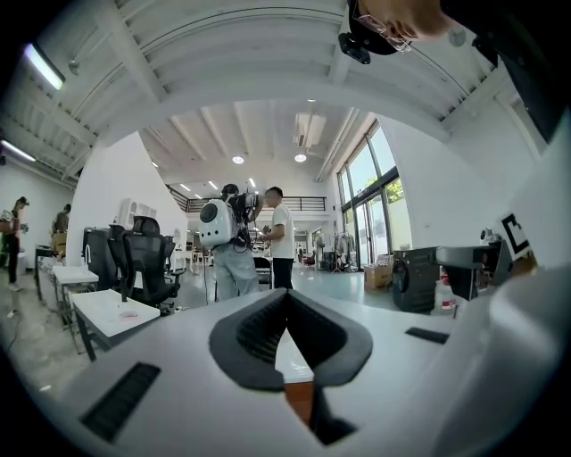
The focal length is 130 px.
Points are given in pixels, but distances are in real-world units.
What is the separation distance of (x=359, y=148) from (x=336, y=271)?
4.448 m

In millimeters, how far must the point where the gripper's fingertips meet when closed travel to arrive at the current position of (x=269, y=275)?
2190

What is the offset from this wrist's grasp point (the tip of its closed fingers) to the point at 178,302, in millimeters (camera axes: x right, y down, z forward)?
(-1685, 1151, 1532)

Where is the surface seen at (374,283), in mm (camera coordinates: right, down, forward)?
(1759, 1131, 2263)

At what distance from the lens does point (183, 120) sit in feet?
12.138

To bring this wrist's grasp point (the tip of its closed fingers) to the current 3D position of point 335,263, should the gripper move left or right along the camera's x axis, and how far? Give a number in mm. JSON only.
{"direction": "right", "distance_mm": 1807}

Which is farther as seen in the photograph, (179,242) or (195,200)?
(195,200)

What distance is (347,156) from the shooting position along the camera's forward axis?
468.9 centimetres

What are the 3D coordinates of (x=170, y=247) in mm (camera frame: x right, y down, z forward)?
(-2647, 501, 2568)

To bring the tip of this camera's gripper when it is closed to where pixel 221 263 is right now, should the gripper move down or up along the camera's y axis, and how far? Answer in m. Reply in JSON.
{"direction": "down", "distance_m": 0.308}

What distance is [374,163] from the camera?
3269mm

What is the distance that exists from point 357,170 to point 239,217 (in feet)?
15.535

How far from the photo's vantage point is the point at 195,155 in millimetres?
5613

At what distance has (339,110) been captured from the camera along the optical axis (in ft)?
11.289

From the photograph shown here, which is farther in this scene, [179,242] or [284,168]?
[284,168]

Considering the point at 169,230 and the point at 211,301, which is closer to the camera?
the point at 211,301

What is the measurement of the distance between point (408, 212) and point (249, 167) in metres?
6.529

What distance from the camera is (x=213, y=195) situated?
238.44 inches

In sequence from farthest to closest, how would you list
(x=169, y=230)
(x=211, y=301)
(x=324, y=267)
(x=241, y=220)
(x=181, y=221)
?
(x=324, y=267), (x=181, y=221), (x=169, y=230), (x=211, y=301), (x=241, y=220)

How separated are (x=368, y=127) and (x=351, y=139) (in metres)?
0.723

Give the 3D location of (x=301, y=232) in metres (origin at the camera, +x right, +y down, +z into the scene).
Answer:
(0.828, 0.327, 6.880)

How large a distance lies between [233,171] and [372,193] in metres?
6.031

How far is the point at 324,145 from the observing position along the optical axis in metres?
5.094

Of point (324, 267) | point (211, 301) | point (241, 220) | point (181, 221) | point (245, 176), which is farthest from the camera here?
point (245, 176)

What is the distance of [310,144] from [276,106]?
197.3 cm

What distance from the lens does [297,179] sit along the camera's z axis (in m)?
6.611

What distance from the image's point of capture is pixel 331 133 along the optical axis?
4474mm
